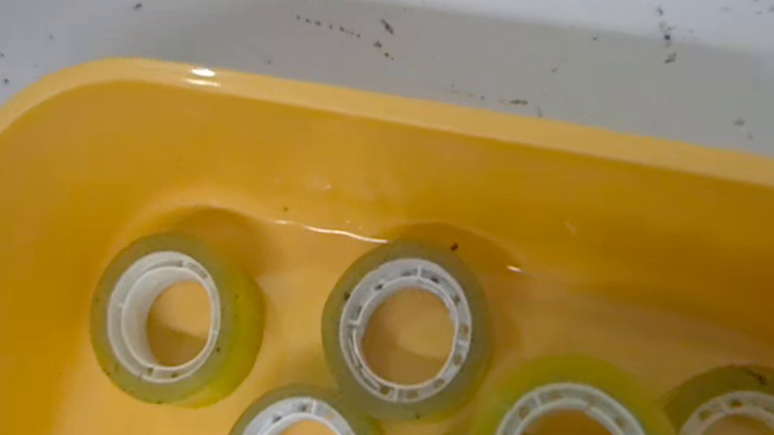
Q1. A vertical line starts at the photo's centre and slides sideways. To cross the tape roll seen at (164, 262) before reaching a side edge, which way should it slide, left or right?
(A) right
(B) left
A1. (B)

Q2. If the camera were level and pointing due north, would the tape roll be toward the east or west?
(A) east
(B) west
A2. (B)

